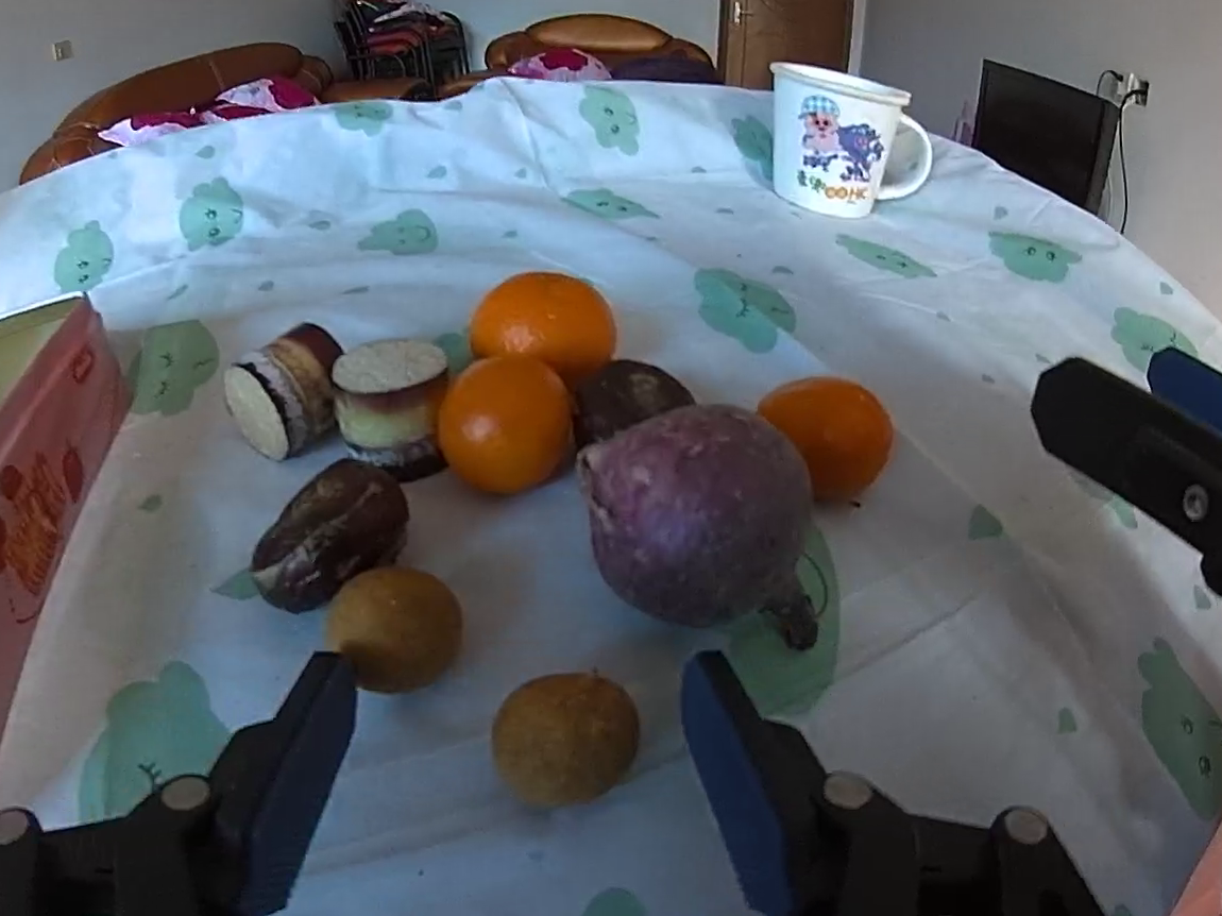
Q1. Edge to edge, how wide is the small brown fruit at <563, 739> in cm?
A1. 3 centimetres, roughly.

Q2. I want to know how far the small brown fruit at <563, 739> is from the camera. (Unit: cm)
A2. Roughly 11 centimetres from the viewpoint.

